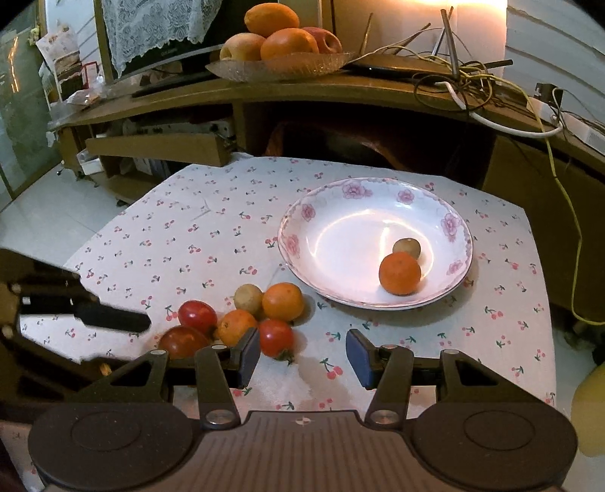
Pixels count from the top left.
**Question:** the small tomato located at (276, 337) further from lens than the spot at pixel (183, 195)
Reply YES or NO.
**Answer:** NO.

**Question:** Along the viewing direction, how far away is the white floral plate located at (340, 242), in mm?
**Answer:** Approximately 276 millimetres.

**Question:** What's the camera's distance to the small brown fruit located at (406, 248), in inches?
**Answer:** Approximately 9.3 inches.

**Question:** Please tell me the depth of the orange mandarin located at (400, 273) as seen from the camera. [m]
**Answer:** Approximately 0.211 metres.

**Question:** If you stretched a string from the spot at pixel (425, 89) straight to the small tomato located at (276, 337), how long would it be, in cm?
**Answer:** Approximately 36.9 centimetres.

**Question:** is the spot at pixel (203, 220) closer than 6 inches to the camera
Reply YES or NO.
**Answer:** NO.

